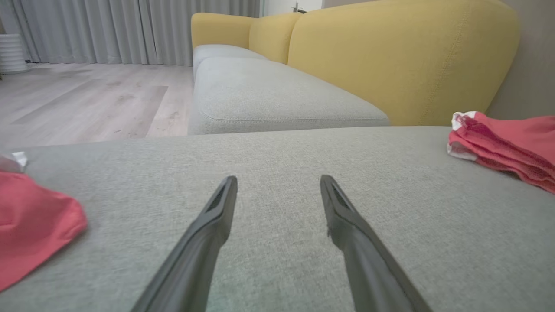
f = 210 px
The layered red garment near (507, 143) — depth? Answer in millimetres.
251mm.
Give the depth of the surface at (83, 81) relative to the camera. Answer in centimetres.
187.3cm.
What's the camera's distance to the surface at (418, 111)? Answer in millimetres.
623mm.
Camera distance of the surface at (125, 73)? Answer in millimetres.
2309mm.
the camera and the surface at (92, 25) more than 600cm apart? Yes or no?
No.
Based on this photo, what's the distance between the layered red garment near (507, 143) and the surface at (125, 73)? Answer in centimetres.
303.9cm.
